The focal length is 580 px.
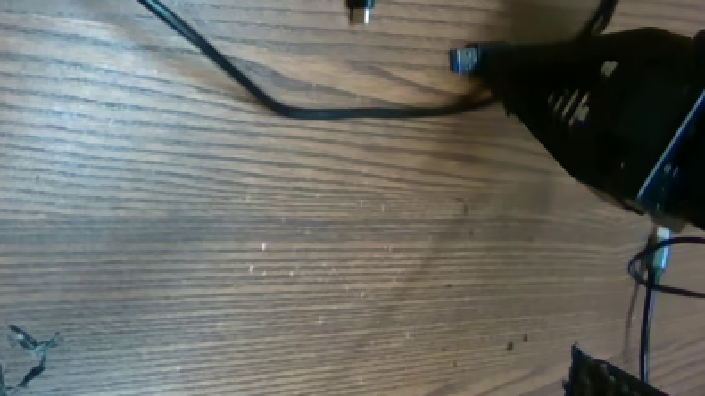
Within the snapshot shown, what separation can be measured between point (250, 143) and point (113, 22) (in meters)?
0.073

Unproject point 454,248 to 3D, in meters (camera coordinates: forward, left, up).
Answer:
(0.316, -0.053, -0.027)

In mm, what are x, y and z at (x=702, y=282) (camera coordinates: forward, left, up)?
(458, -258, -62)

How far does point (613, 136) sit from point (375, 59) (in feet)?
0.349

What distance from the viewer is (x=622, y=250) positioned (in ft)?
1.310

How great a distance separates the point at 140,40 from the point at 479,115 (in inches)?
7.08

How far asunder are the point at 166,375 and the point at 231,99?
0.386 feet

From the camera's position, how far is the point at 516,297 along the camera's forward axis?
1.140 feet

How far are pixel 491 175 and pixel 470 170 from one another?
0.017m

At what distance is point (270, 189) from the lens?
0.251m

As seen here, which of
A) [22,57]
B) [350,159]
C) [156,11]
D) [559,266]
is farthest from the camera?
[559,266]

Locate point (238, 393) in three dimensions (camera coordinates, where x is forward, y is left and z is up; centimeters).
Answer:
(25.5, 5.1, -8.6)

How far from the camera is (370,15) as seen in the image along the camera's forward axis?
27.0 cm

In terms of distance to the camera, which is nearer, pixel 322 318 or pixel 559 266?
pixel 322 318

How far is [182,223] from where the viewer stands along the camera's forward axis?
0.759 ft

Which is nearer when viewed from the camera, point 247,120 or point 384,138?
point 247,120

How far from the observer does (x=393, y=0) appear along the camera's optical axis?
275 millimetres

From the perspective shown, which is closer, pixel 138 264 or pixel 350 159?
pixel 138 264

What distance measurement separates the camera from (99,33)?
0.204m

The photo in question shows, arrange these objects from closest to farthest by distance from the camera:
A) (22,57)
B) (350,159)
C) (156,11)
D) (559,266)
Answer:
(22,57)
(156,11)
(350,159)
(559,266)

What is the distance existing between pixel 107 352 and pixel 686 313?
16.13 inches

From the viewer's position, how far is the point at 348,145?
0.271m

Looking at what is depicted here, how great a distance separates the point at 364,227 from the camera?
0.282 meters
